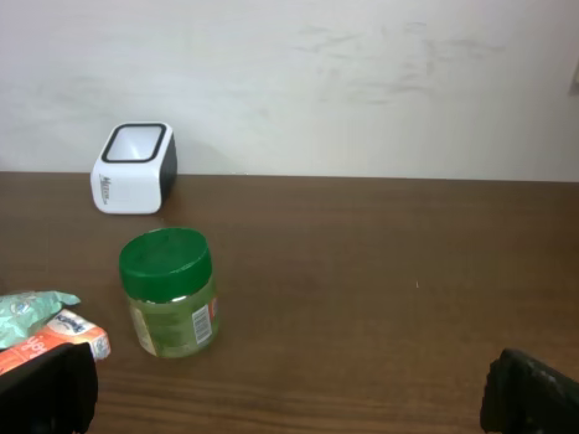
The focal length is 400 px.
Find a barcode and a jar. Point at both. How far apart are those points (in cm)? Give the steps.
Barcode: pixel (201, 316), depth ≈ 30.4 cm
Jar: pixel (165, 258), depth ≈ 29.0 cm
Difference across the image ≈ 5.1 cm
Depth difference = 30.4 − 29.0 = 1.4 cm
Total distance = √(difference across the image² + depth difference²) = √(5.1² + 1.4²) = 5.3 cm
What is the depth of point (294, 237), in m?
0.47
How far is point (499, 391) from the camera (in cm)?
8.9
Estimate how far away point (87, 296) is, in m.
0.38
